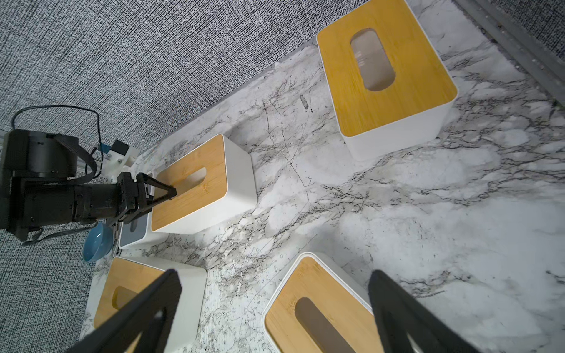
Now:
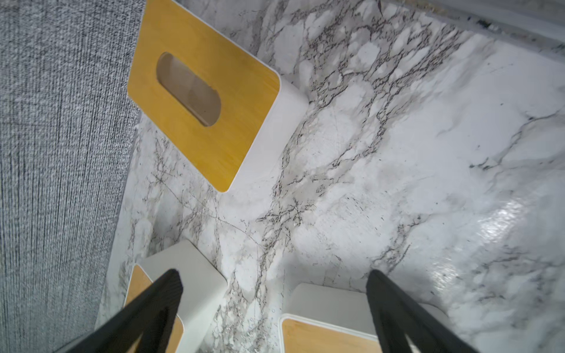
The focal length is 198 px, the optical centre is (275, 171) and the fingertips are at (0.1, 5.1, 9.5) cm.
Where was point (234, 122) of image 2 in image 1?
[394, 100]
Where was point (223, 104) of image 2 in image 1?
[394, 84]
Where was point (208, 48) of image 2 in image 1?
[411, 45]
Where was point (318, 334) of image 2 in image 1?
[328, 285]
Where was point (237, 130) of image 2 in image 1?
[393, 105]
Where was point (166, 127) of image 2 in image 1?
[331, 72]
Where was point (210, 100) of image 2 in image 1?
[381, 76]
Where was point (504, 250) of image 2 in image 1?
out of view
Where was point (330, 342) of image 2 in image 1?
[333, 298]
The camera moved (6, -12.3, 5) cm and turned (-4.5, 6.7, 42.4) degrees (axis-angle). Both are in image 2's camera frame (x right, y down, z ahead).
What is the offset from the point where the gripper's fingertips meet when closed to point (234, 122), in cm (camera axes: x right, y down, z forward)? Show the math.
Match in image 1: (394, 100)
Lens distortion: small
With the camera's turn undone = (394, 100) rotated by (4.5, -6.7, -42.4) degrees = (288, 32)
Disparity in y = 32 - 122 = -90 px
Pixels from centre = 32 - 171 = -139 px
Depth = (focal length * move down - pixels from centre * move ahead) / disparity = (198 * (-12.3) - (-139) * 5) / (-90) = (-2435.4 - (-695)) / (-90) = -1740.4 / (-90) = 19.3 cm
Right of the camera ≈ -3.9 cm
Down from the camera ≈ -4.4 cm
Offset = (right, down, depth) - fingertips = (-3.9, -4.4, 19.3) - (0.1, 5.1, 9.5) = (-4.0, -9.5, 9.8) cm
If I closed now, would that point be between the fingertips? no
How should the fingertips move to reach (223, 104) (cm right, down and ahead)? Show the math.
Match in image 1: (394, 84)
Lens distortion: small
With the camera's turn undone = (394, 84) rotated by (4.5, -6.7, -42.4) degrees = (278, 19)
Disparity in y = 19 - 104 = -85 px
Pixels from centre = 19 - 171 = -152 px
Depth = (focal length * move down - pixels from centre * move ahead) / disparity = (198 * (-12.3) - (-152) * 5) / (-85) = (-2435.4 - (-760)) / (-85) = -1675.4 / (-85) = 19.7 cm
Right of the camera ≈ -5.2 cm
Down from the camera ≈ -6.2 cm
Offset = (right, down, depth) - fingertips = (-5.2, -6.2, 19.7) - (0.1, 5.1, 9.5) = (-5.3, -11.3, 10.2) cm
If I closed now, would that point be between the fingertips? no
